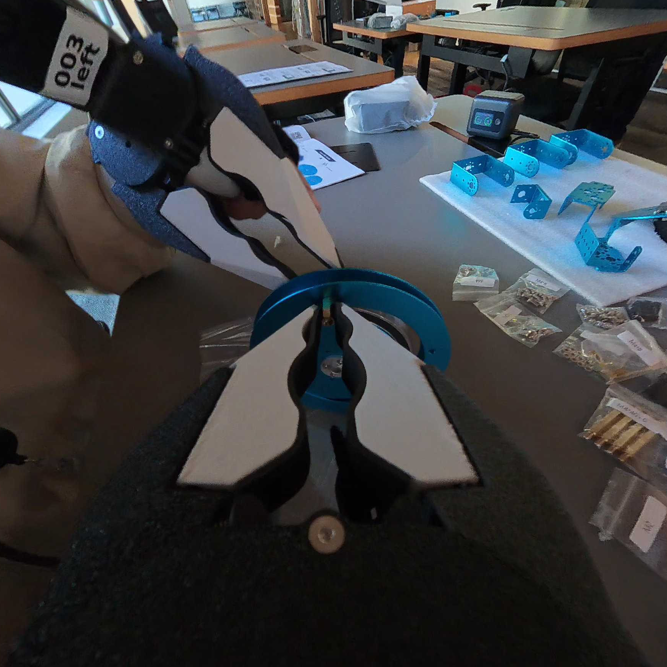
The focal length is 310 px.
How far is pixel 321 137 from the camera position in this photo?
25.33 inches

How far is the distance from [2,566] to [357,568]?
0.264m

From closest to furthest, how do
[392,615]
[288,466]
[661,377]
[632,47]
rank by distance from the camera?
[392,615], [288,466], [661,377], [632,47]

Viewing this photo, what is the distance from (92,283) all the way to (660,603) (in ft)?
1.640

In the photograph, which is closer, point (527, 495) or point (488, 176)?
point (527, 495)

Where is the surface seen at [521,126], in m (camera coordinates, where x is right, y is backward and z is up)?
(0.361, -0.601, 0.396)

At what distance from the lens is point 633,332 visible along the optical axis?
0.814ft

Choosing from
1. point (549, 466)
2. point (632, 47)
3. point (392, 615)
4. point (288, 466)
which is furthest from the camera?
point (632, 47)

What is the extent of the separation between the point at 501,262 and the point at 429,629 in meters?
0.359

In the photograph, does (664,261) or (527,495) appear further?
(664,261)

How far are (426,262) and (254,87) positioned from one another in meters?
1.057

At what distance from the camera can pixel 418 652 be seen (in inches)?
1.54

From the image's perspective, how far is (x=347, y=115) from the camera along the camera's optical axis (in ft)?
2.050

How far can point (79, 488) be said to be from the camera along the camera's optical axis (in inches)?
8.17

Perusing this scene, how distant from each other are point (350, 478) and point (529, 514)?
0.158m

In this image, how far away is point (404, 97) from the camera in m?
0.599

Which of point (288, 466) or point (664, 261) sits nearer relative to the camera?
point (288, 466)

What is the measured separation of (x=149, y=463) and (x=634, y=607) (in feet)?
0.765

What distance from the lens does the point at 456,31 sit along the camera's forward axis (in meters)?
1.512

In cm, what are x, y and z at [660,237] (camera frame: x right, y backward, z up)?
(32.7, -31.2, 9.5)

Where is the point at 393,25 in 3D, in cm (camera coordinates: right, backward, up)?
(42.7, -221.1, 216.6)

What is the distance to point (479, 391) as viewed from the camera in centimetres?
23.6

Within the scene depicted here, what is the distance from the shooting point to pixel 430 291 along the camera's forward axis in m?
0.313
